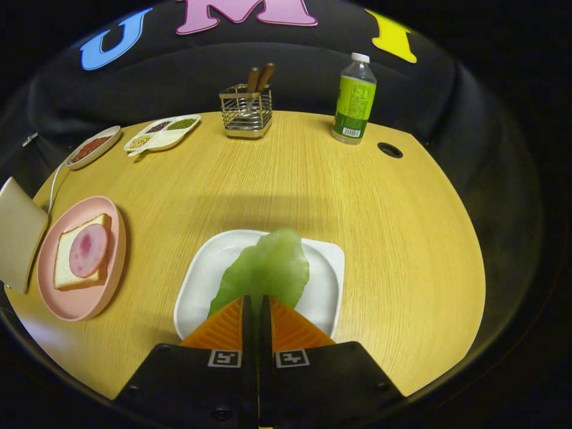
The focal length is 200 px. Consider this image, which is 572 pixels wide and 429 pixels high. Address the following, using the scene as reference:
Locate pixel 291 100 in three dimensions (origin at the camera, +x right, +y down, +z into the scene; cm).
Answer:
(2.7, -37.4, 47.1)

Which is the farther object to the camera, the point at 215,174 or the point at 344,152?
the point at 344,152

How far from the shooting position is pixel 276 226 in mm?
215

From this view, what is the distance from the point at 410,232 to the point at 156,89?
2.444ft

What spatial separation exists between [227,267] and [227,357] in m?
0.124

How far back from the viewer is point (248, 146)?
330mm

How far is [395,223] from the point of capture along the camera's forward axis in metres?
0.230

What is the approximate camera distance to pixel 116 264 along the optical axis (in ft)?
0.467

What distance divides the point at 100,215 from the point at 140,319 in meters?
0.164

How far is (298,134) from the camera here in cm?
36.5

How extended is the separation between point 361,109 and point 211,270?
0.345m

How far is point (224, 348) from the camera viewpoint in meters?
0.069

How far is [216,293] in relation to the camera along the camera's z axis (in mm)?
156

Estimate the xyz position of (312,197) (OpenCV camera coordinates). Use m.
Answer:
(0.035, -0.025, 0.251)

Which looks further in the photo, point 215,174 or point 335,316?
point 215,174

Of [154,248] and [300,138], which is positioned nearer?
[154,248]

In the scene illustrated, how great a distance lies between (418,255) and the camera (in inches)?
7.85

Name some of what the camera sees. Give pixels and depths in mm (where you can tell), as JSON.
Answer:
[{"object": "bottle", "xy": [354, 101], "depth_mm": 254}, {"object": "white tray", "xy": [206, 268], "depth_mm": 172}, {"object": "toaster", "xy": [12, 235]}, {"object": "leaf", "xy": [269, 268]}, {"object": "bread", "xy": [64, 266]}, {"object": "basket", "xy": [246, 113], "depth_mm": 294}]
